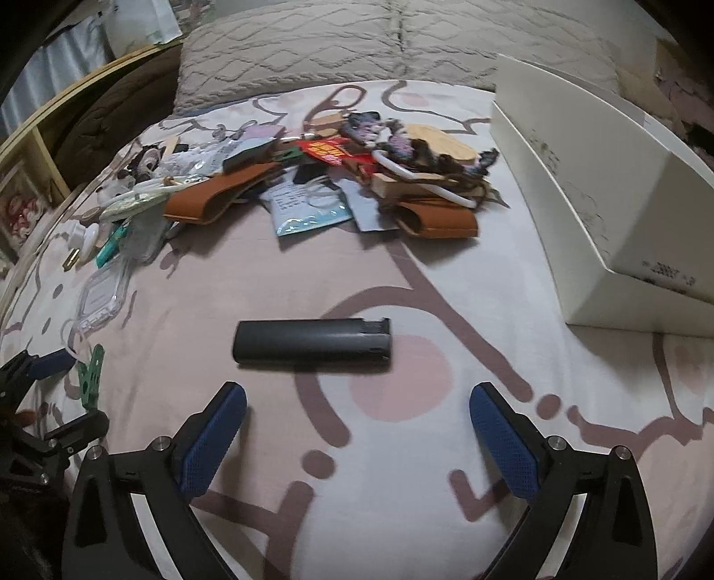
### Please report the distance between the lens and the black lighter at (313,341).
about 0.123 m

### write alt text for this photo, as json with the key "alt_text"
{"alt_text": "a robot gripper's view of a patterned bed cover with a dark object lying between its jaws, a pile of small odds and ends behind it and a white box to the right"}

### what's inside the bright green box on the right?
the box on the right is white, not bright green, and its contents can't be seen from here.

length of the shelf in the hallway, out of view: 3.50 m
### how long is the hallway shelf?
the hallway shelf is 3.50 m long.

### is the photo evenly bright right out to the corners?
no, the corners are darker than the middle.

